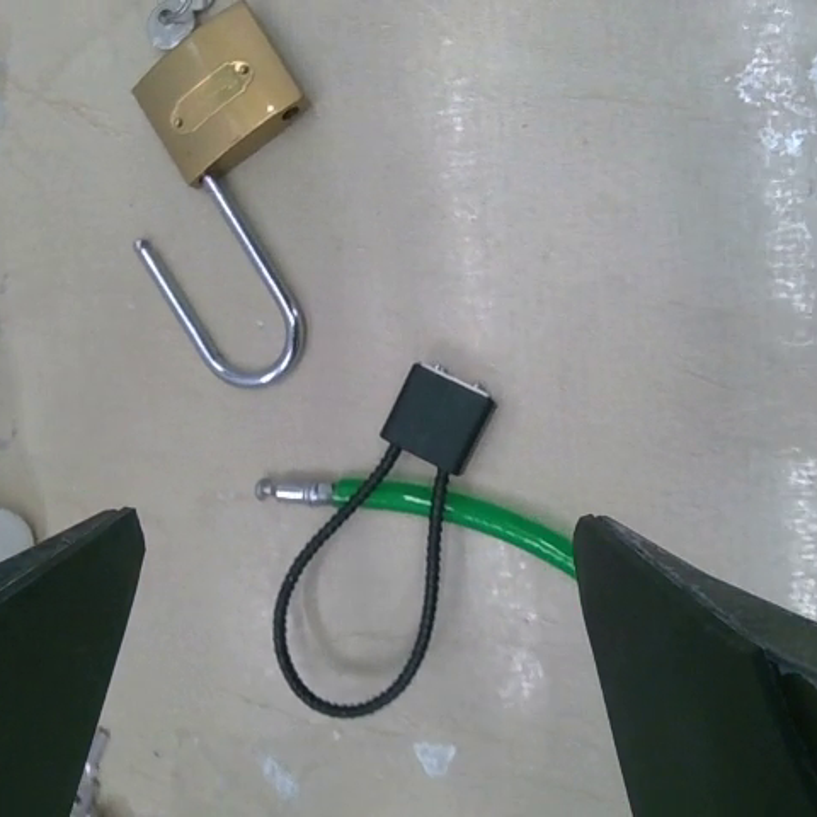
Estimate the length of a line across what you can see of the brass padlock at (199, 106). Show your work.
Actual size ≈ 5.6 cm
Edge pixels: (156, 134), (279, 57)
Size in pixels = √((279 − 156)² + (134 − 57)²) = 145 px
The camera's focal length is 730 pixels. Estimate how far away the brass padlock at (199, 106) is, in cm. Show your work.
Distance = focal length × actual size ÷ size in pixels = 730 × 5.6 ÷ 145 = 28.2 cm
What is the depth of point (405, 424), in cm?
26.6
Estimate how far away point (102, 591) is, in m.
0.129
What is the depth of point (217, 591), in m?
0.310
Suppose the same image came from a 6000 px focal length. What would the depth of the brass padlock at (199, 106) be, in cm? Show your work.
Distance = focal length × actual size ÷ size in pixels = 6000 × 5.6 ÷ 145 = 231.7 cm
